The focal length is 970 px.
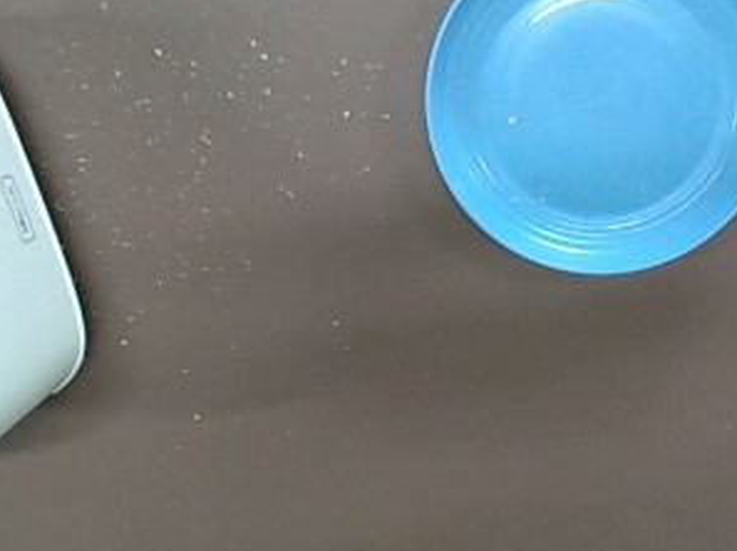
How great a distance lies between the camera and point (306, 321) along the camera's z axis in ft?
1.97

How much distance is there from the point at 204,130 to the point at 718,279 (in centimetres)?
31.7

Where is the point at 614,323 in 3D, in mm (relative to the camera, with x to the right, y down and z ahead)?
(150, 30, 576)

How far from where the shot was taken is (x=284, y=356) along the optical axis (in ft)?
2.00

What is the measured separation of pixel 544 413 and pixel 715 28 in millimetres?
255

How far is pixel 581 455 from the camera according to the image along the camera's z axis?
23.80 inches

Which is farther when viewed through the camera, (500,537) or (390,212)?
(500,537)

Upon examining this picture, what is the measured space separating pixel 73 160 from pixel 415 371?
0.24 metres

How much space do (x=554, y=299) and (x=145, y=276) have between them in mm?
247

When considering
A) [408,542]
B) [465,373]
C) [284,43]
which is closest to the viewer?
[284,43]

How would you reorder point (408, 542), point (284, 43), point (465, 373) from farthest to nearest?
1. point (408, 542)
2. point (465, 373)
3. point (284, 43)

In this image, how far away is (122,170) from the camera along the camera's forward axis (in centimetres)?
58.6

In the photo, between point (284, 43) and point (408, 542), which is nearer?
point (284, 43)

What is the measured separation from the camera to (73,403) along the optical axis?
634 mm

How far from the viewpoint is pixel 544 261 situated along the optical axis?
0.55m

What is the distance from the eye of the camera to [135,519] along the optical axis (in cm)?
65.4

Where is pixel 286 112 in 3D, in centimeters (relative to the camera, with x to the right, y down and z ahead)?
(-4.6, -9.4, 56.4)

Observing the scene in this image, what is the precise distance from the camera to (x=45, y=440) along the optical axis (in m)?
0.64

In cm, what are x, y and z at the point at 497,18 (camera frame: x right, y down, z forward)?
(7.1, -14.2, 52.3)

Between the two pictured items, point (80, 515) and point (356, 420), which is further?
point (80, 515)

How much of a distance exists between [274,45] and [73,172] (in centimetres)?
14.1

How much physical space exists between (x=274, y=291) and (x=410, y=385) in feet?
0.33

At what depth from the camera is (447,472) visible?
0.62 meters
